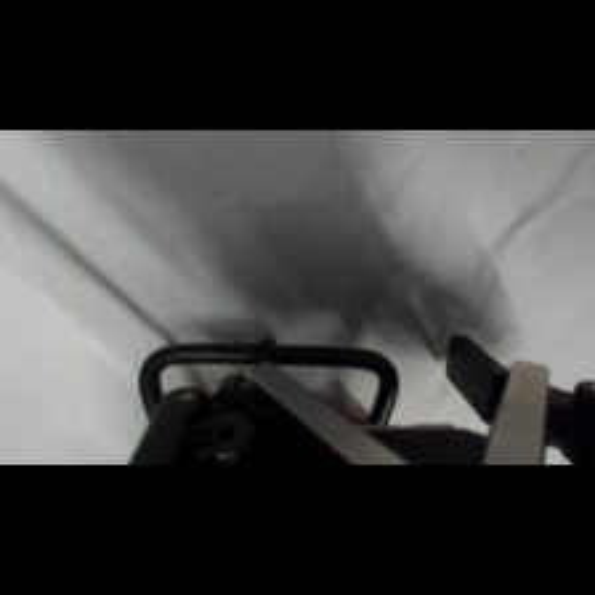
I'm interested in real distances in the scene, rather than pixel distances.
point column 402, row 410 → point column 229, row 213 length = 136 millimeters
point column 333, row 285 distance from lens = 144 millimeters
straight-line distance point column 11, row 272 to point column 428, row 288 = 184 millimeters
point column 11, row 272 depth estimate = 140 millimeters
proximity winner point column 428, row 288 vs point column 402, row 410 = point column 428, row 288
